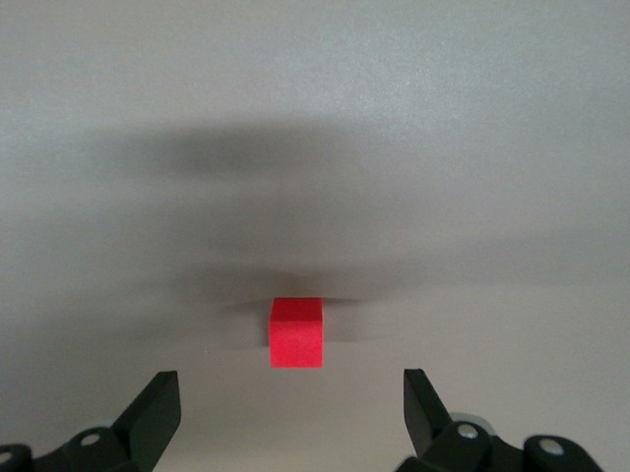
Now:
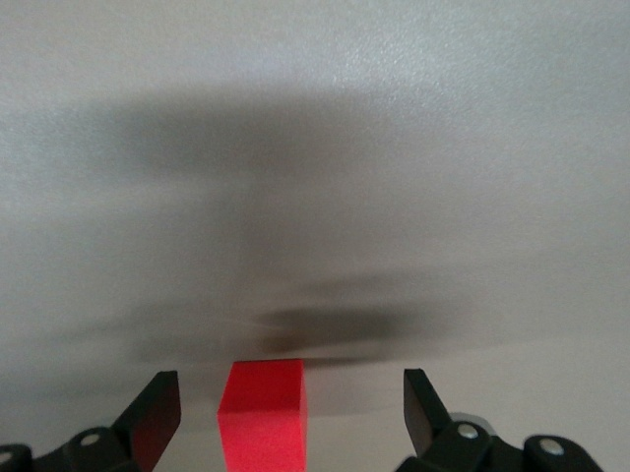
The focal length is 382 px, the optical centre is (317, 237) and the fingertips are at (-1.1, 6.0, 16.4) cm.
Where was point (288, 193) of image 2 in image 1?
[311, 187]
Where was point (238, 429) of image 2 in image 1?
[281, 333]
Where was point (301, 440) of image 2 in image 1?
[321, 344]
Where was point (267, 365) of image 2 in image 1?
[296, 301]
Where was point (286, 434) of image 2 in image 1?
[312, 339]
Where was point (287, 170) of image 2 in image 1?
[308, 172]
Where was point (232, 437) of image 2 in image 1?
[276, 338]
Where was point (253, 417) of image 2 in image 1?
[291, 326]
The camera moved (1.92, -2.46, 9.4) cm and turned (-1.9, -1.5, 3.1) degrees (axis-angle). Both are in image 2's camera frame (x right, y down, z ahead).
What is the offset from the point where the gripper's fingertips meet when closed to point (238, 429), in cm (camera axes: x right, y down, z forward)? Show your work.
Match in image 1: (281, 333)
Lens distortion: small
With the camera's turn undone = (281, 333) rotated by (1.9, 1.5, -3.1) degrees = (296, 321)
Parallax in y = 321 - 429 = -108 px
Pixels from centre = 321 - 237 = 84 px
Depth = (focal length * move down - pixels from centre * move ahead) / parallax = (382 * (-2.46) - 84 * 9.4) / (-108) = (-939.72 - 789.6) / (-108) = -1729.32 / (-108) = 16.0 cm
Right of the camera = (x - centre x) * depth / focal length = (238 - 317) * 16.0 / 382 = -3.3 cm
Down from the camera = (y - centre y) * depth / focal length = (429 - 237) * 16.0 / 382 = 8.0 cm
From the fingertips = (right, down, depth) - fingertips = (-3.3, 8.0, 16.0) - (-1.1, 6.0, 16.4) = (-2.2, 2.0, -0.4) cm
Would closing now pinch that exact spot? no
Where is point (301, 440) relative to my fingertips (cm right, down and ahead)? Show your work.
Match in image 1: (321, 344)
Lens distortion: small
With the camera's turn undone = (321, 344) rotated by (1.9, 1.5, -3.1) degrees = (336, 330)
Parallax in y = 330 - 440 = -110 px
Pixels from centre = 330 - 237 = 93 px
Depth = (focal length * move down - pixels from centre * move ahead) / parallax = (382 * (-2.46) - 93 * 9.4) / (-110) = (-939.72 - 874.2) / (-110) = -1813.92 / (-110) = 16.5 cm
Right of the camera = (x - centre x) * depth / focal length = (301 - 317) * 16.5 / 382 = -0.7 cm
Down from the camera = (y - centre y) * depth / focal length = (440 - 237) * 16.5 / 382 = 8.8 cm
From the fingertips = (right, down, depth) - fingertips = (-0.7, 8.8, 16.5) - (-1.1, 6.0, 16.4) = (0.4, 2.8, 0.1) cm
Would closing now pinch that exact spot? no
